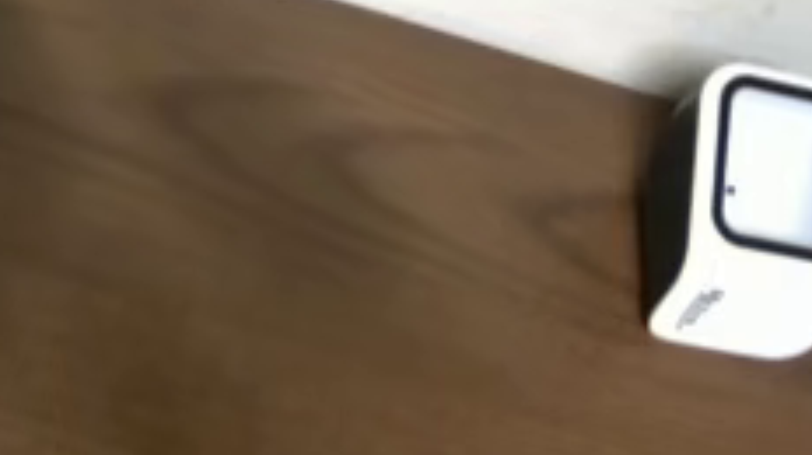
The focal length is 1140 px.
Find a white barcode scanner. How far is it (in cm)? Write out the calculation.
Pixel: (761, 155)
Edge pixels: (744, 354), (758, 67)
Size in pixels = sqrt((758 - 744)^2 + (354 - 67)^2) = 287 px
Physical size ≈ 14.0 cm
Depth = focal length * physical size / size in pixels = 1140 * 14.0 / 287 = 55.6 cm
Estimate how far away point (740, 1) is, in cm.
58.3
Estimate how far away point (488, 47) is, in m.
0.640
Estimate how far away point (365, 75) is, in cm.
61.2
